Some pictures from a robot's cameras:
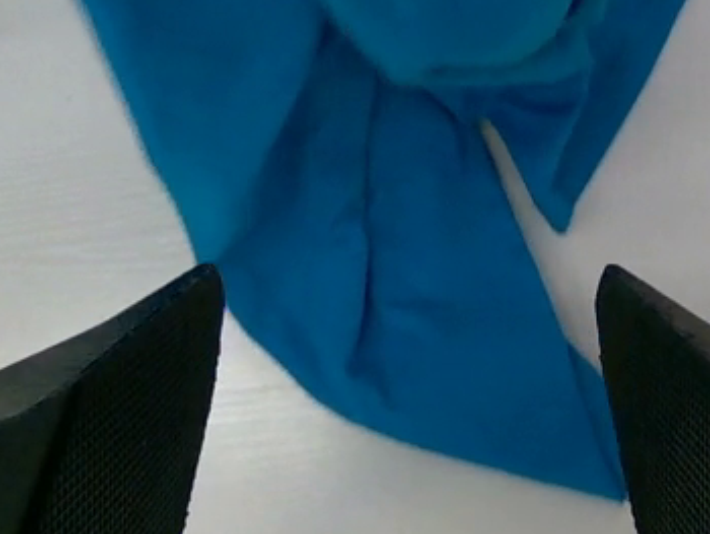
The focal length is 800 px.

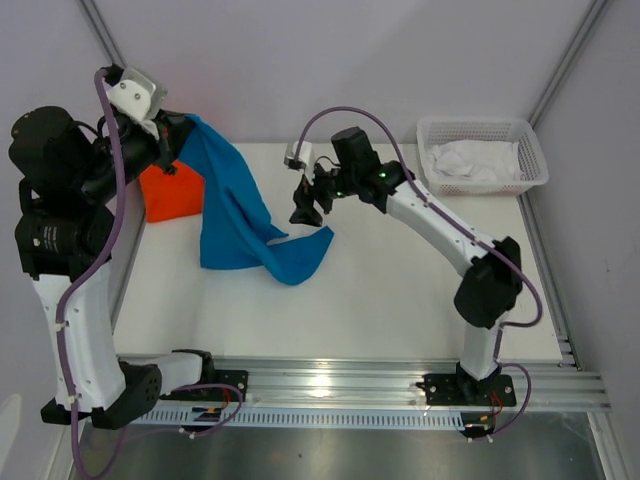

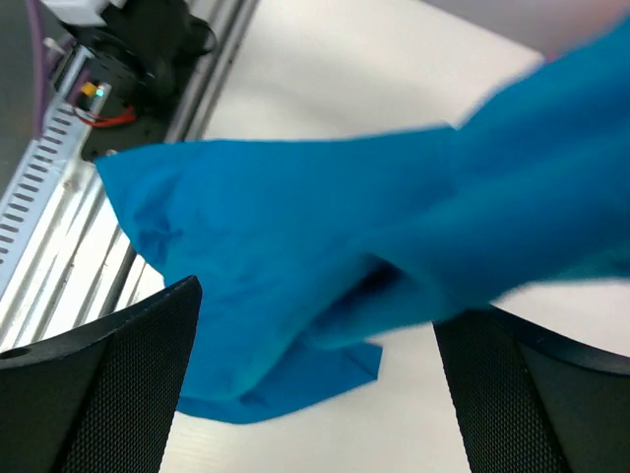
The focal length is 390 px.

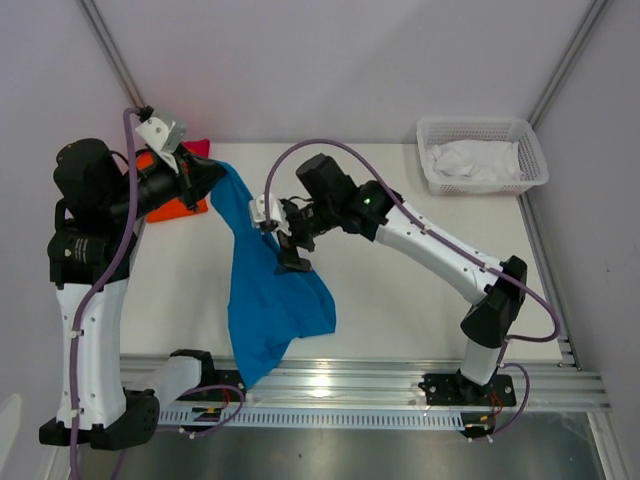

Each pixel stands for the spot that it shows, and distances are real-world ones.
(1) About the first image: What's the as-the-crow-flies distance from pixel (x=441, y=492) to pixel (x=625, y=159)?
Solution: ~185 millimeters
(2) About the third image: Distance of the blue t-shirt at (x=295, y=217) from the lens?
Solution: About 399 millimeters.
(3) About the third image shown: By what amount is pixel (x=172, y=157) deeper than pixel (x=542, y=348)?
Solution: Looks like 316 millimeters.
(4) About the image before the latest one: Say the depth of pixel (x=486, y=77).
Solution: Maybe 505 millimeters.
